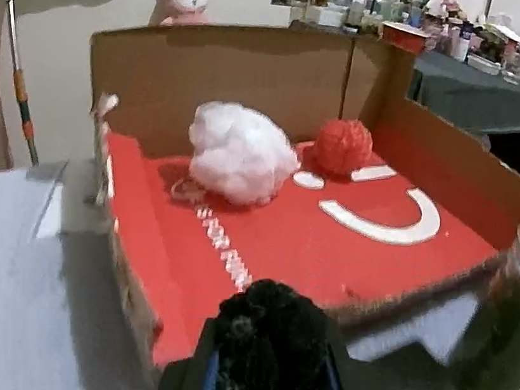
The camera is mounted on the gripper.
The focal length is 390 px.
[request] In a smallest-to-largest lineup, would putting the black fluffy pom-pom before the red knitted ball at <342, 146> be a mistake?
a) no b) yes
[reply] a
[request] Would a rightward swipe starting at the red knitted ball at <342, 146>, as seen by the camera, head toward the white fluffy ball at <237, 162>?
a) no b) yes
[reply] a
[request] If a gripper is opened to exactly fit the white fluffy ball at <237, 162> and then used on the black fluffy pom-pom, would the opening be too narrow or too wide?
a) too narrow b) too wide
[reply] b
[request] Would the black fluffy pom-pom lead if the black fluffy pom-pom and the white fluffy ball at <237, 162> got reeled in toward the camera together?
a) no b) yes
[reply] b
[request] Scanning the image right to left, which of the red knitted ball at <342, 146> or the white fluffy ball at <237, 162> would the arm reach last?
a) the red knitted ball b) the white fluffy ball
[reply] b
